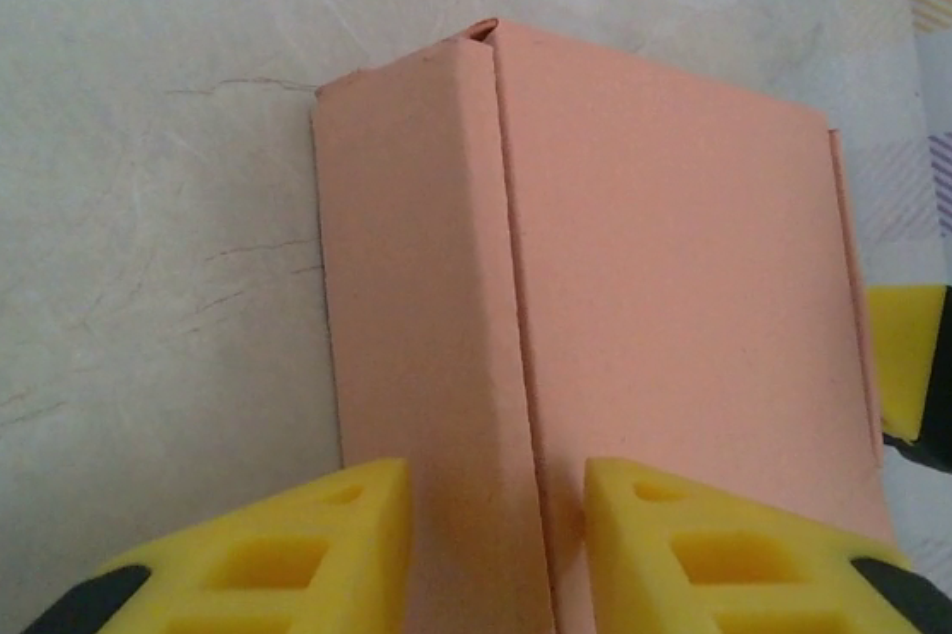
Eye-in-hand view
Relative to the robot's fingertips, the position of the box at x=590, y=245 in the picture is higher.
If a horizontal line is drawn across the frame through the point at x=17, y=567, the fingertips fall above it.
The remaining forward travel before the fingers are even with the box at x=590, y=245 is 3 cm.
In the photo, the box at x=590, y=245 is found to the right of the gripper.
